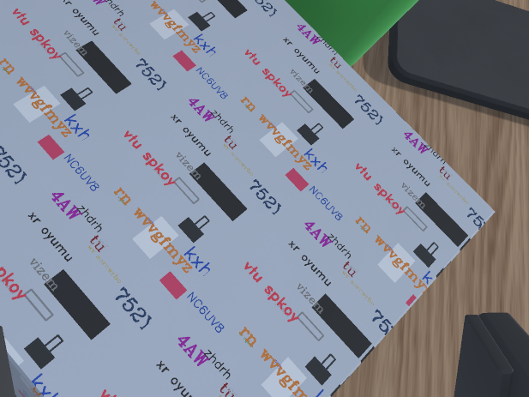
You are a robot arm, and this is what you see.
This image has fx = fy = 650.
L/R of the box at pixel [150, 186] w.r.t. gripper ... left
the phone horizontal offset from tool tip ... right by 15.4 cm
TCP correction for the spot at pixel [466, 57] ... right by 13.7 cm / up by 0.2 cm
